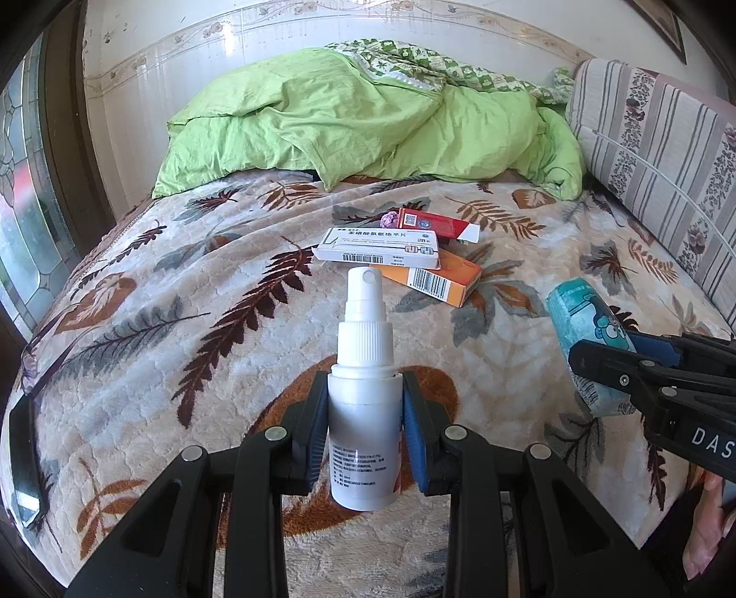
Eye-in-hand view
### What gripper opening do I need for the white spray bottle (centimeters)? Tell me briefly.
Probably around 2.8 cm.

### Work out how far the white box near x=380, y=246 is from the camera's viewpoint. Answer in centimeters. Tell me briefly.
25.3 cm from the camera.

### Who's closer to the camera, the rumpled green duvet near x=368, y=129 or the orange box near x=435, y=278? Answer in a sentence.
I'd say the orange box.

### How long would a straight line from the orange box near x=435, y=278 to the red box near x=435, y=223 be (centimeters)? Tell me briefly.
Looks like 7.0 cm.

